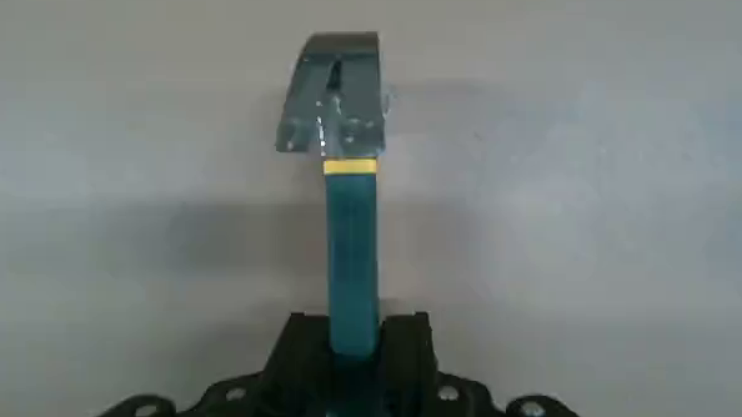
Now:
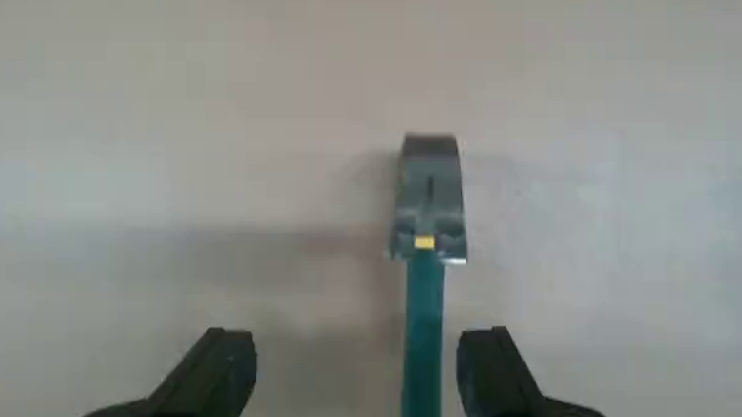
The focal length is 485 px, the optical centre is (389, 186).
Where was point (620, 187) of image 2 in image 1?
[601, 127]
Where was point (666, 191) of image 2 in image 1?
[654, 129]
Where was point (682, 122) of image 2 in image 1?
[671, 48]
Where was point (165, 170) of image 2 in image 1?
[70, 134]
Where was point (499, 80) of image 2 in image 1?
[456, 8]
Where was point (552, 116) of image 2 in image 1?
[520, 48]
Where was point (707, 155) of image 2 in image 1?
[701, 84]
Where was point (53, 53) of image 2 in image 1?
out of view
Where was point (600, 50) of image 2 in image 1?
out of view
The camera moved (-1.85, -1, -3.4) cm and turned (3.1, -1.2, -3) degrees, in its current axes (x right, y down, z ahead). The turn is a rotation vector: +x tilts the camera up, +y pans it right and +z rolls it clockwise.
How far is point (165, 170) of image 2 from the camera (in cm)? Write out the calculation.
Same point in image 1: (70, 134)
Lens distortion: small
With the camera's turn undone = (70, 134) rotated by (-3.1, 1.2, 3) degrees = (88, 145)
Parallax in x = 88 - 165 = -77 px
Pixels from centre = 88 - 389 = -301 px
Depth = (focal length · move right - pixels from centre · move ahead) / parallax = (485 · (-1.85) - (-301) · (-3.4)) / (-77) = (-897.25 - 1023.4) / (-77) = -1920.65 / (-77) = 24.9 cm
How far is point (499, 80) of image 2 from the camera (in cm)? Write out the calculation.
Same point in image 1: (456, 8)
Lens distortion: small
With the camera's turn undone = (456, 8) rotated by (-3.1, 1.2, 3) degrees = (474, 41)
Parallax in y = 41 - 80 = -39 px
Pixels from centre = 41 - 186 = -145 px
Depth = (focal length · move down - pixels from centre · move ahead) / parallax = (485 · (-1) - (-145) · (-3.4)) / (-39) = (-485 - 493) / (-39) = -978 / (-39) = 25.1 cm
